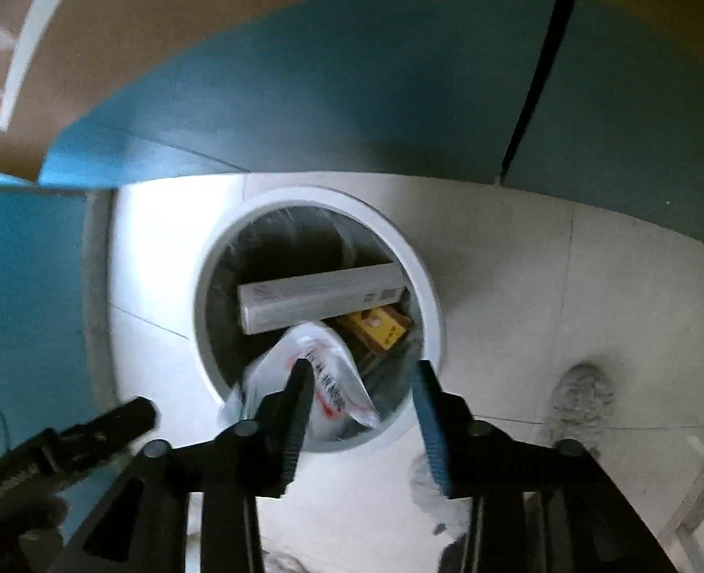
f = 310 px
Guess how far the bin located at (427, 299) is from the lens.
Approximately 0.183 meters.

